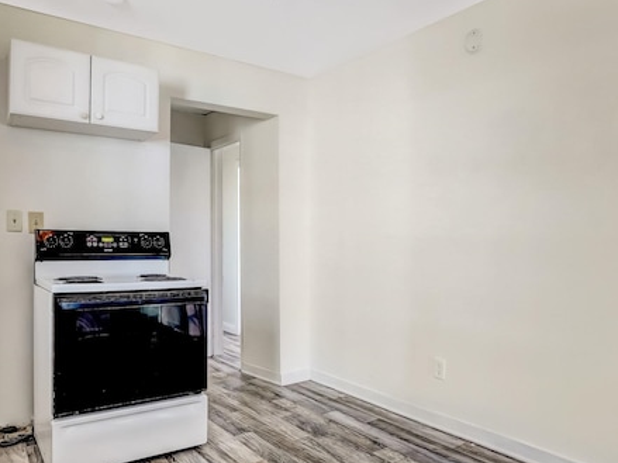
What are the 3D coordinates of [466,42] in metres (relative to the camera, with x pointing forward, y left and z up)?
(2.71, -0.88, 1.05)

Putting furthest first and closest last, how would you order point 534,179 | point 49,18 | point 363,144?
point 363,144 > point 49,18 > point 534,179

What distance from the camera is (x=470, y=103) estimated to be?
2.69 meters

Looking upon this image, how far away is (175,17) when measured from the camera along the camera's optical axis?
2.86m

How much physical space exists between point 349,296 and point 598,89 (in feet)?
6.52

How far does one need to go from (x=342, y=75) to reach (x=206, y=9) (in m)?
1.16

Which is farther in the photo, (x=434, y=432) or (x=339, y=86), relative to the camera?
(x=339, y=86)

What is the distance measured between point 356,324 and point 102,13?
251 centimetres

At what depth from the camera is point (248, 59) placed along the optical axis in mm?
3498

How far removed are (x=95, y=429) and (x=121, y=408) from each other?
5.5 inches

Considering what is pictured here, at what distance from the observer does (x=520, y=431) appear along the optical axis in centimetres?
242

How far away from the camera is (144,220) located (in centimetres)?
309

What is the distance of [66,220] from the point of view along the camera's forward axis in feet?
9.28

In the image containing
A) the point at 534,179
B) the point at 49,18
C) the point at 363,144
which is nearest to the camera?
the point at 534,179

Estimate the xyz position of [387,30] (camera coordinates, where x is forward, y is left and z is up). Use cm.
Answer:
(303, -49, 125)

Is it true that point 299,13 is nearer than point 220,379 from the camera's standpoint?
Yes

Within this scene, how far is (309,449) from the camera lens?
8.30ft

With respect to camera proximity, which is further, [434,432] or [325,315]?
[325,315]

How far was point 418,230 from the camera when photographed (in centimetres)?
298

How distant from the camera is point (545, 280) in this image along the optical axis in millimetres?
2327

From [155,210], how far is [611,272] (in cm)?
254

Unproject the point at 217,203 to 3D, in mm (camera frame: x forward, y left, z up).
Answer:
(4803, 901, 276)

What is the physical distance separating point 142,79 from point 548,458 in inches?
114
